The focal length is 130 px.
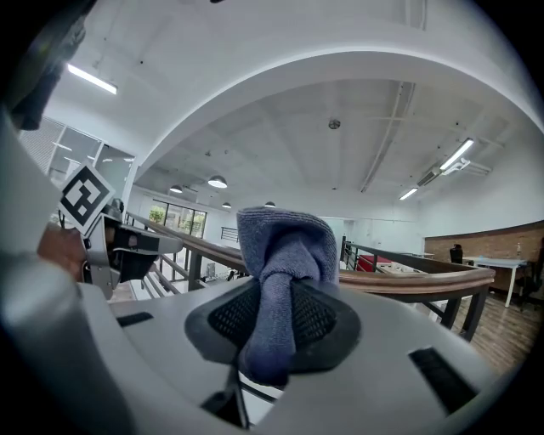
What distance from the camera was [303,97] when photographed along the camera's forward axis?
219.3 cm

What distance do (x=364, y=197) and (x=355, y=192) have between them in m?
0.472

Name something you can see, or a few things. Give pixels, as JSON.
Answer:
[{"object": "blue-grey cloth", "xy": [285, 247]}]

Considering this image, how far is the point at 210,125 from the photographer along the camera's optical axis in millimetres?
2903

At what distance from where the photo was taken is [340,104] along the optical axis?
224.1 centimetres

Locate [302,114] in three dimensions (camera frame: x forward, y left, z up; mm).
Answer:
(2690, -726, 2485)

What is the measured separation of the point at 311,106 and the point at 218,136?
2.718 metres

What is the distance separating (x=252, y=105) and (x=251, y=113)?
0.236 metres

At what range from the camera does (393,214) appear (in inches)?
176.33

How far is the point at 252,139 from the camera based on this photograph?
3698mm

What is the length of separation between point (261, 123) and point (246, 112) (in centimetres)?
51.7

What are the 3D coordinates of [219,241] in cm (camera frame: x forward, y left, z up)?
(870.5, 380.6, -198.3)

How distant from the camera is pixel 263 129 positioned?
3.286 m

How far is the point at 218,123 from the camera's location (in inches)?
113.76

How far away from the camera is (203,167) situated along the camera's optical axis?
16.094 feet
